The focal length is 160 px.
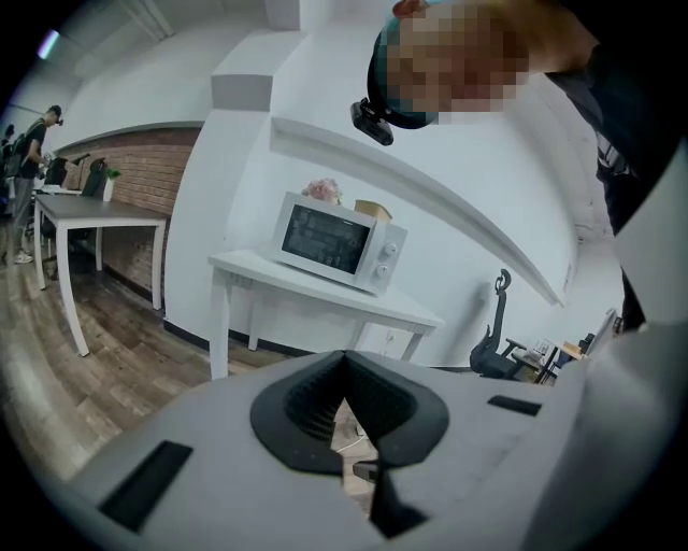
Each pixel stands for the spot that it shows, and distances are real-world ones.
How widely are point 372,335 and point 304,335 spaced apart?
0.51 metres

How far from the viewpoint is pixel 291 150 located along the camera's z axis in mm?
846

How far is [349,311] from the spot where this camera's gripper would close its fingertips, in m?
0.36

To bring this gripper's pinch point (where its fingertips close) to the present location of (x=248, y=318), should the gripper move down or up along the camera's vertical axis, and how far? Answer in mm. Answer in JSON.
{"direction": "down", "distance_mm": 254}

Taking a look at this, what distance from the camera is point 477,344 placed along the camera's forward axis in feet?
3.71

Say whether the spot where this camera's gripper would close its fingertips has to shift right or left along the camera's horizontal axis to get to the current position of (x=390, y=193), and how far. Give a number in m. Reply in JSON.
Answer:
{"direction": "right", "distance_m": 0.316}

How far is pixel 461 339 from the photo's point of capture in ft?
4.60

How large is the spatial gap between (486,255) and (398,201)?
1.06 meters

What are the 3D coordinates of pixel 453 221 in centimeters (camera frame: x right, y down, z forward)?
(87.8, -41.4, 110.9)

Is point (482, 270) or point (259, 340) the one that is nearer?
point (259, 340)

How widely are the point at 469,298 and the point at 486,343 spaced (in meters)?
0.44

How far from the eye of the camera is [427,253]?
1126mm

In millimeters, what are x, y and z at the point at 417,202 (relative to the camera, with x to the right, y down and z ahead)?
(533, -499, 1036)

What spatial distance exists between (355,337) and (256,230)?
3.263 ft

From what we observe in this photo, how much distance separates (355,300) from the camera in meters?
0.46

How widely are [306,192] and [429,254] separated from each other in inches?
38.85

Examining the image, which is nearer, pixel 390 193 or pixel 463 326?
pixel 390 193

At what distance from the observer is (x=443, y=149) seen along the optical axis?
81.8 centimetres

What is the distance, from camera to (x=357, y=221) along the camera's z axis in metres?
0.50

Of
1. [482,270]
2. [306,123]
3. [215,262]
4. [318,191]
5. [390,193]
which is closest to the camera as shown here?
[215,262]

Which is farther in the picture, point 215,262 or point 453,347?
point 453,347

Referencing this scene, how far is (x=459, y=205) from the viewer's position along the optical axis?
3.340 ft

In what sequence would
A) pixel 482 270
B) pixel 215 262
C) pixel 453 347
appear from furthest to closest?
pixel 453 347, pixel 482 270, pixel 215 262

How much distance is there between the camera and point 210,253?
0.74 metres

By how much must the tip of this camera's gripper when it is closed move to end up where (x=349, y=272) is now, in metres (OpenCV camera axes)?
(0.018, -0.056, 0.426)

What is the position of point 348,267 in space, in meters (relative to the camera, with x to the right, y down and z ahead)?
(0.022, -0.020, 0.534)

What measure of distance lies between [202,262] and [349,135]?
3.514ft
